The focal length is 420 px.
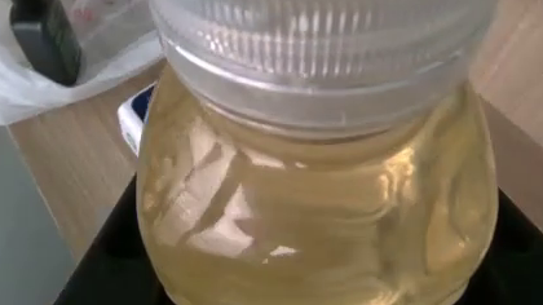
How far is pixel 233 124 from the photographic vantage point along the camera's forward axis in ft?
0.24

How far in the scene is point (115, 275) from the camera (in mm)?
75

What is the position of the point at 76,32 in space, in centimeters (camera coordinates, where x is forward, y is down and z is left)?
(52.3, -15.1, 24.4)

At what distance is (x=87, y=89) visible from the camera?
16.40 inches

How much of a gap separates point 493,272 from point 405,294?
0.64 inches

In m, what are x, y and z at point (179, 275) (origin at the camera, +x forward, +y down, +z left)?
(0.073, 0.021, 0.016)

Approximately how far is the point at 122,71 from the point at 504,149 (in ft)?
1.40

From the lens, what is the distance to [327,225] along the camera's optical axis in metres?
0.07

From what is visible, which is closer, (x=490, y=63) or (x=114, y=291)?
(x=114, y=291)

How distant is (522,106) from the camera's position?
0.48 meters

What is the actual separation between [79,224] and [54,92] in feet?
0.44

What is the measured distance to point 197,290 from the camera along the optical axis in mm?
73

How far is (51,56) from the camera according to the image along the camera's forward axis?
43.8cm

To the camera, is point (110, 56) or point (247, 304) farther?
point (110, 56)

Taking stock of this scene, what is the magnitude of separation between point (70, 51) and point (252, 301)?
0.48 metres

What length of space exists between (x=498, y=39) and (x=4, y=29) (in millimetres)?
532

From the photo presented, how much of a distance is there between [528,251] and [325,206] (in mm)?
40

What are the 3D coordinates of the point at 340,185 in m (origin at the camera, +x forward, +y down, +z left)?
(0.073, 0.006, -0.012)

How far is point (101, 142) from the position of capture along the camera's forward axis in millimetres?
454

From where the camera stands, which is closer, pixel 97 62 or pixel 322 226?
pixel 322 226

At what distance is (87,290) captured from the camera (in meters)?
0.07
